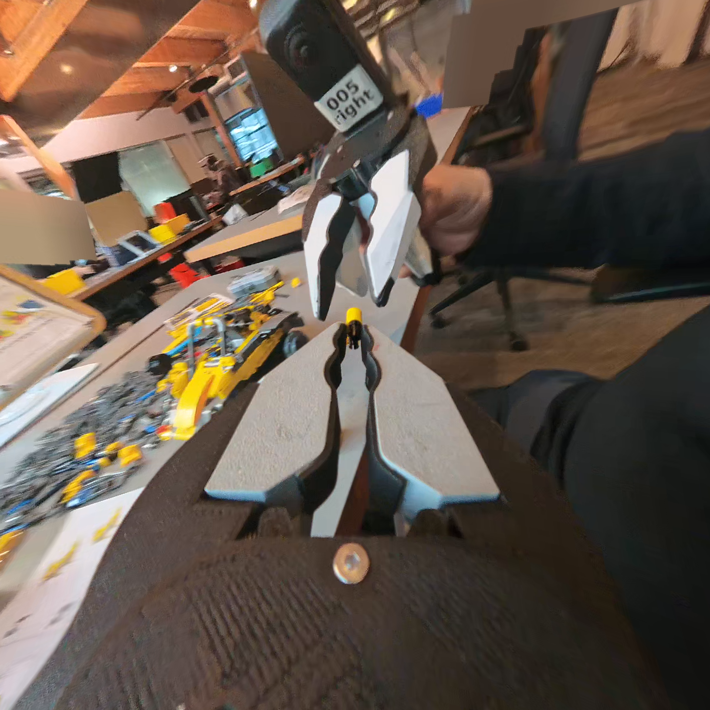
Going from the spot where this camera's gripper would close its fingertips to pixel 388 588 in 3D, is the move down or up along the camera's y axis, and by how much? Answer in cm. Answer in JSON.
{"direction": "down", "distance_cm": 5.2}

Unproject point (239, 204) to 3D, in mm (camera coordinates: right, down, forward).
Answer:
(-408, -529, 1048)

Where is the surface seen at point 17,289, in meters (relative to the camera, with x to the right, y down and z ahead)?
(-0.624, -0.121, 0.550)

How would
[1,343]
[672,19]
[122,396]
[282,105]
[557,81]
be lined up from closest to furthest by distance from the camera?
[122,396]
[1,343]
[557,81]
[282,105]
[672,19]

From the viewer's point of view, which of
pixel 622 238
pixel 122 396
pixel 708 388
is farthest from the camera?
pixel 122 396

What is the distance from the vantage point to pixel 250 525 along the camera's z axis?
0.196 feet

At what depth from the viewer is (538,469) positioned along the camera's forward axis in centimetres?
7.0

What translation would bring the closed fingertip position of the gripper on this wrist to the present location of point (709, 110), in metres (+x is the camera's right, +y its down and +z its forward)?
(2.753, -1.882, 2.161)

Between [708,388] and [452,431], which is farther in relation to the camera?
[708,388]

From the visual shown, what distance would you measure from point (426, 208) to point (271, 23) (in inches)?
5.64

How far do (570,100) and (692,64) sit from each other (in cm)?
518.2

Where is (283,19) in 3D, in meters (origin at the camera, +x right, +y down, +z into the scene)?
(-0.038, -0.179, 0.159)

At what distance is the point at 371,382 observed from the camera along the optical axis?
10.8 cm

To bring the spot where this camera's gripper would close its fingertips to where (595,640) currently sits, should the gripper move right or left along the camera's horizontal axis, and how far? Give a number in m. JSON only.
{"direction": "right", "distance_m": 0.036}

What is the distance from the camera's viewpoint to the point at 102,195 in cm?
166.6

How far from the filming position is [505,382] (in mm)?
1063

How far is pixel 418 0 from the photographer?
4.764m

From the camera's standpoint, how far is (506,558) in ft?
0.176

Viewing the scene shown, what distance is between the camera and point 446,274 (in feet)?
5.935

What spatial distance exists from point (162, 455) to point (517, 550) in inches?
13.48

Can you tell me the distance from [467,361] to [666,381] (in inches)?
43.19

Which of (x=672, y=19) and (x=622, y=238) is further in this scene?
(x=672, y=19)

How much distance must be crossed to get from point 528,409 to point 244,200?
44.10 inches

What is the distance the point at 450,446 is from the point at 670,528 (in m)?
0.129

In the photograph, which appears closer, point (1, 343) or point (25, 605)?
point (25, 605)

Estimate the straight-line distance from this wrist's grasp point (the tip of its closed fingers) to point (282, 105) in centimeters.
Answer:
138.1

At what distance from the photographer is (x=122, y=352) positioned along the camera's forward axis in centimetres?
61.6
